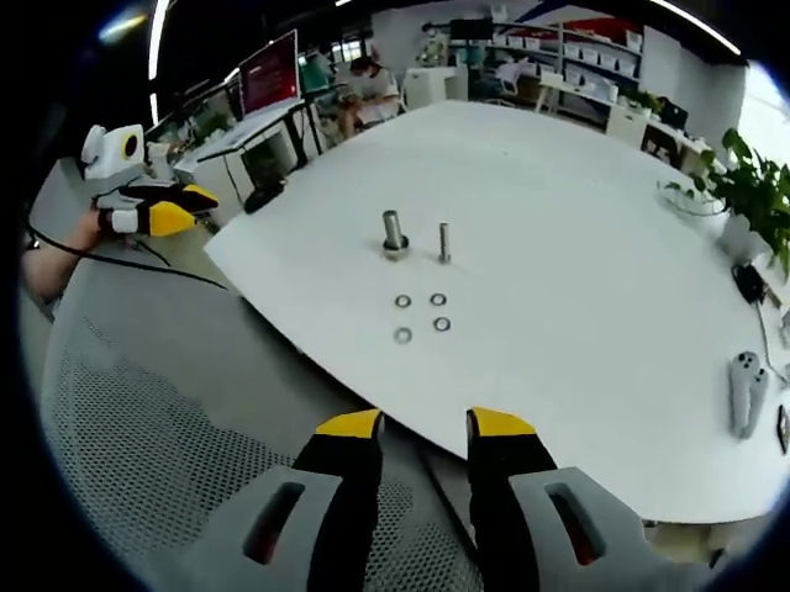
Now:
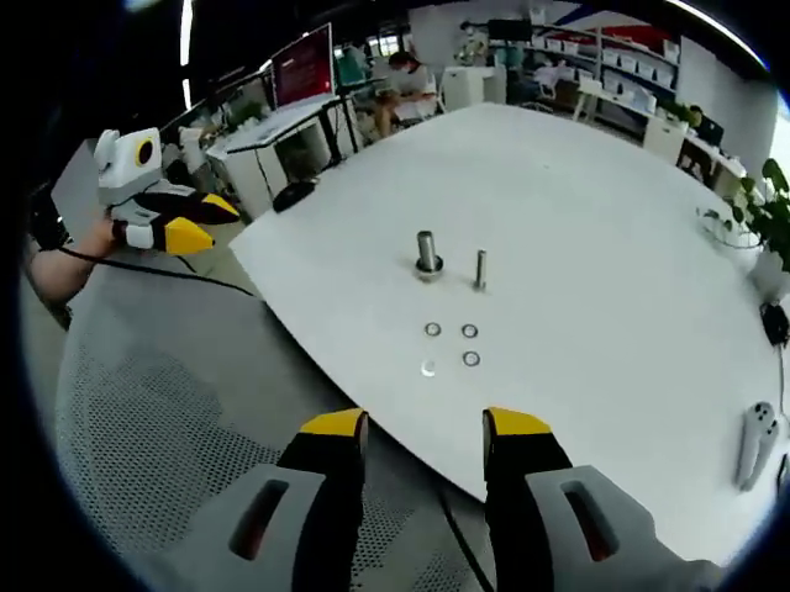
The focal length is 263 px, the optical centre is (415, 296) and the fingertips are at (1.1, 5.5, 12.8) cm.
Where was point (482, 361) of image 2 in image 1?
[452, 326]
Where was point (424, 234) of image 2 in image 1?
[389, 214]
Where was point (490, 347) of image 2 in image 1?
[460, 312]
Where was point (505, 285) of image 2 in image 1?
[470, 257]
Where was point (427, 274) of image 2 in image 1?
[394, 252]
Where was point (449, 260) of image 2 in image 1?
[415, 239]
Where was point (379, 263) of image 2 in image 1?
[347, 248]
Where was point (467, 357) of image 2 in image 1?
[438, 323]
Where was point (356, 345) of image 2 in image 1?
[330, 324]
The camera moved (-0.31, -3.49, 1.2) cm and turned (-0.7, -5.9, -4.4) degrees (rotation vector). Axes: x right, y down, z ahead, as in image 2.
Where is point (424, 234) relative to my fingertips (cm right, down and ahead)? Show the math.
Same point in image 1: (389, 214)
Lens distortion: too large to triangulate
Depth by eye ~ 28.9 cm
Right of the camera = (x - centre x) * depth / focal length = (424 - 415) * 28.9 / 263 = 1.0 cm
Down from the camera = (y - centre y) * depth / focal length = (234 - 296) * 28.9 / 263 = -6.8 cm
Offset = (right, down, depth) - fingertips = (1.0, -6.8, 28.9) - (1.1, 5.5, 12.8) = (-0.1, -12.3, 16.1) cm
Between the fingers? no
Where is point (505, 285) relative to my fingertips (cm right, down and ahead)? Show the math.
Same point in image 1: (470, 257)
Lens distortion: small
Corrected for the turn = (470, 257) rotated by (0.7, 5.9, 4.4) degrees = (502, 258)
Shift in y = 258 - 285 = -27 px
Pixels from centre = 258 - 296 = -38 px
Depth = (focal length * move down - pixels from centre * move ahead) / shift = (263 * (-3.49) - (-38) * 1.2) / (-27) = (-917.87 - (-45.6)) / (-27) = -872.27 / (-27) = 32.3 cm
Right of the camera ~ 11.5 cm
Down from the camera ~ -1.4 cm
Offset = (right, down, depth) - fingertips = (11.5, -1.4, 32.3) - (1.1, 5.5, 12.8) = (10.4, -6.9, 19.5) cm
Between the fingers? no
